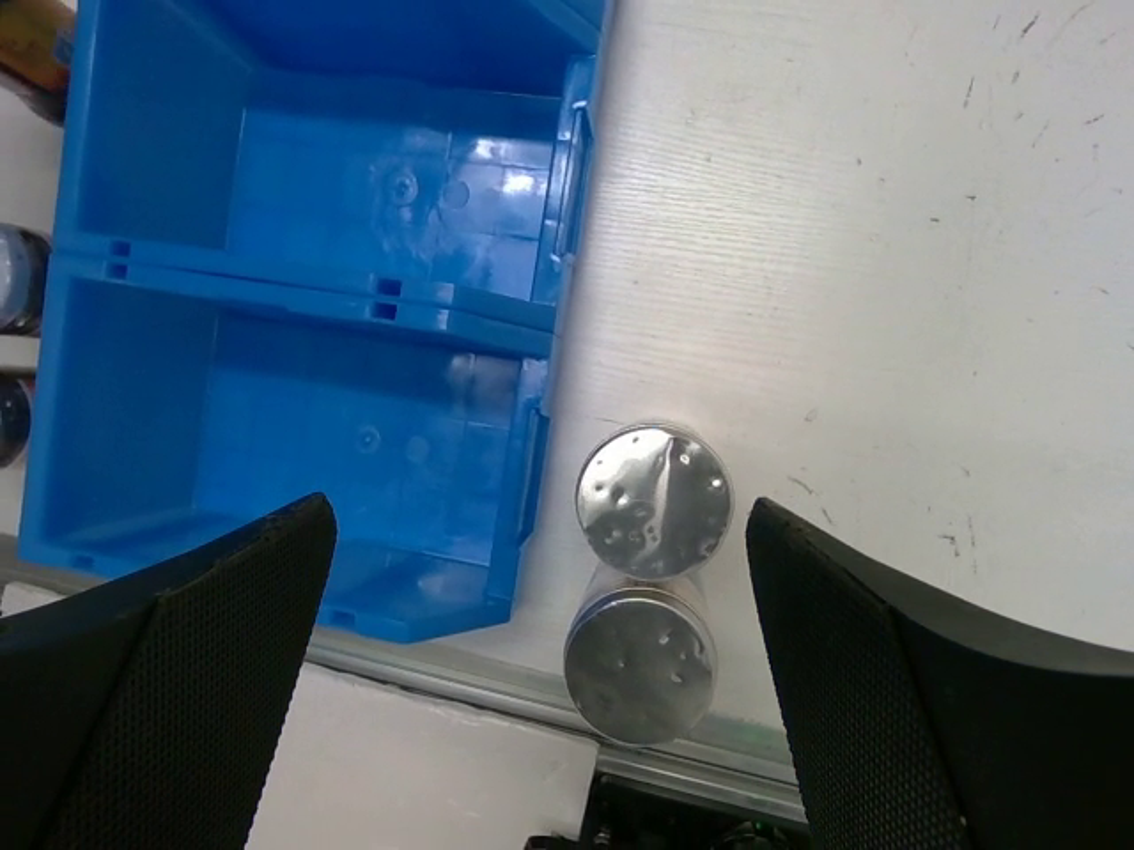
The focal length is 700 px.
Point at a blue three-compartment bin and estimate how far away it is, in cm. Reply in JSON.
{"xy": [321, 211], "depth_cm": 42.2}
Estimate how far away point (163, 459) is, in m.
0.408
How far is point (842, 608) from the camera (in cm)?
9.7
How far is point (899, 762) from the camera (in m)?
0.081
